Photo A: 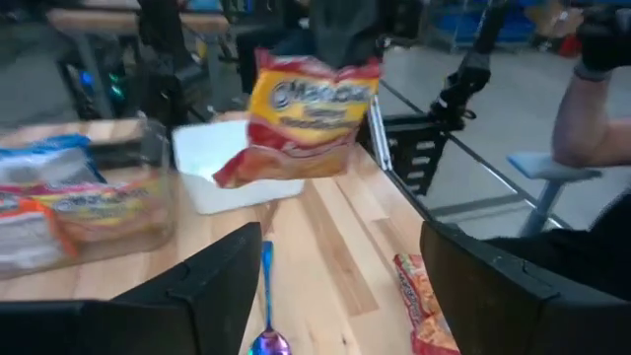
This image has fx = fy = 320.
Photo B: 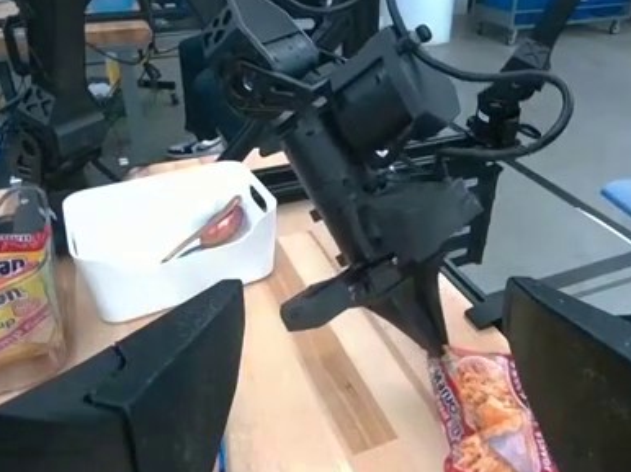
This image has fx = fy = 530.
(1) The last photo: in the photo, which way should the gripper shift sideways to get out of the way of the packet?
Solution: left
